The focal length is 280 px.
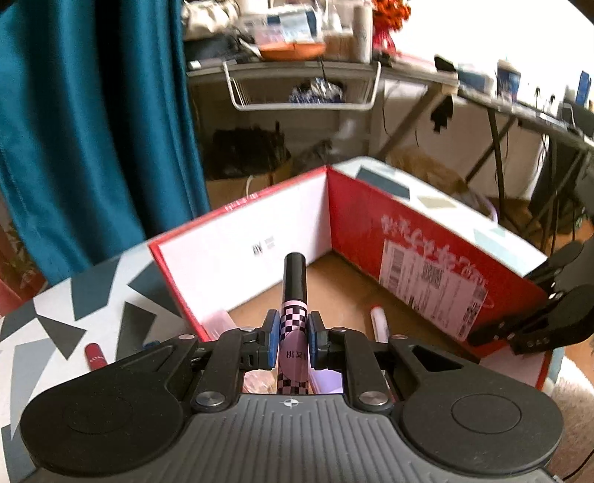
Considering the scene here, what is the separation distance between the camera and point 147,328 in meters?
0.310

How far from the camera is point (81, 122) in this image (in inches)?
10.62

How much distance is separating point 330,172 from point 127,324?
1.082 feet

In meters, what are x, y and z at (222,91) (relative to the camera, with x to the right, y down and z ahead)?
(-0.293, -0.671, 1.012)

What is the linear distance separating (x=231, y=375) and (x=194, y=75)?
654 mm

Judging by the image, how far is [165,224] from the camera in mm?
501

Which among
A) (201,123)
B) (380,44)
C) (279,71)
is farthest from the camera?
(201,123)

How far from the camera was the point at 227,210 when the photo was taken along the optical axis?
270mm

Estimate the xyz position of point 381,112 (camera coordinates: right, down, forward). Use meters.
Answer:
(0.400, -0.616, 1.083)

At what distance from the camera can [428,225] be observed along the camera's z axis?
25.2 centimetres

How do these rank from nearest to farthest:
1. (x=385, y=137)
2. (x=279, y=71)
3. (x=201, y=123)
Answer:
(x=279, y=71), (x=201, y=123), (x=385, y=137)

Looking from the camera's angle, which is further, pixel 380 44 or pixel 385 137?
pixel 385 137

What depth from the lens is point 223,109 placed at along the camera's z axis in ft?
3.407

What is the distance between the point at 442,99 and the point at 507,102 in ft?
0.655

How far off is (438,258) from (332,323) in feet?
0.459

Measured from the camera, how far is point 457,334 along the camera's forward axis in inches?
10.24

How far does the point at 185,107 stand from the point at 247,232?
429 millimetres

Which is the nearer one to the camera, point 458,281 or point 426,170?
point 458,281

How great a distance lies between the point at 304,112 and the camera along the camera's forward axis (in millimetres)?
1107

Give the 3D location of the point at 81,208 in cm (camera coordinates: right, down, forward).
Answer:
(-33.7, -6.8, 34.9)

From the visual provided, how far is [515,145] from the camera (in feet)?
3.749

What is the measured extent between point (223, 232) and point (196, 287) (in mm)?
64

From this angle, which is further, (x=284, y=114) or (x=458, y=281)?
(x=284, y=114)
